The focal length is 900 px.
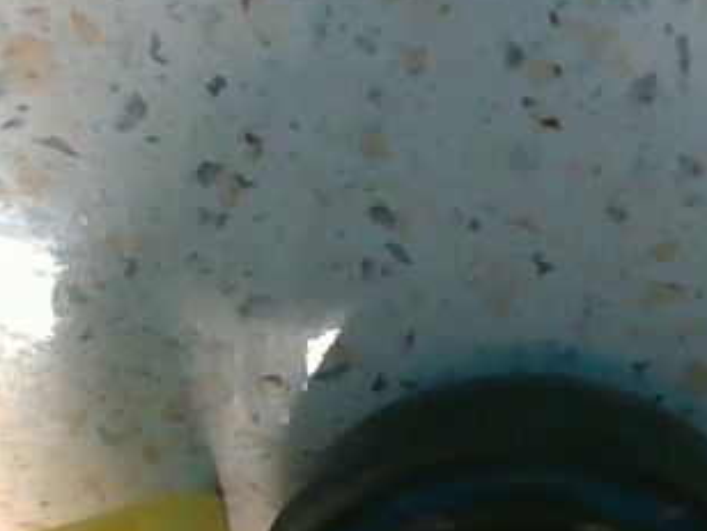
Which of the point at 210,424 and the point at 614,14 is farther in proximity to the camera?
the point at 210,424

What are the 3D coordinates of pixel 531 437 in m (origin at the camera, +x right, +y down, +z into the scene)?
(0.015, 0.014, 0.073)

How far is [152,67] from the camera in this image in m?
0.08

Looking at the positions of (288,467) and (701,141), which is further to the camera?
(288,467)

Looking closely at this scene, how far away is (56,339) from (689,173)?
0.06 metres

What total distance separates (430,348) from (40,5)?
0.04 m

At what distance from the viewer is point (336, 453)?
81mm

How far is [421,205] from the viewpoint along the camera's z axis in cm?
7.8

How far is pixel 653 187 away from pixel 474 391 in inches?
0.95

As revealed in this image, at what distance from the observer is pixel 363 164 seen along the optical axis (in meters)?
0.08

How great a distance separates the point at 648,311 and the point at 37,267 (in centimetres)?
5.6

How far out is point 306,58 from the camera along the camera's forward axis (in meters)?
0.07

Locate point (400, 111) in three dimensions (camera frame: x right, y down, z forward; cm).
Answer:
(0.4, -1.3, 7.5)

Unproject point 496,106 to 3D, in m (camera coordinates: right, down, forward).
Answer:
(0.012, -0.013, 0.073)

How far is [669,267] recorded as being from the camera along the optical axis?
0.257 ft

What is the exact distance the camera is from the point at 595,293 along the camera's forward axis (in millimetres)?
80

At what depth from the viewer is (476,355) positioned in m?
0.09

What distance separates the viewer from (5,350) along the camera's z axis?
0.09 m
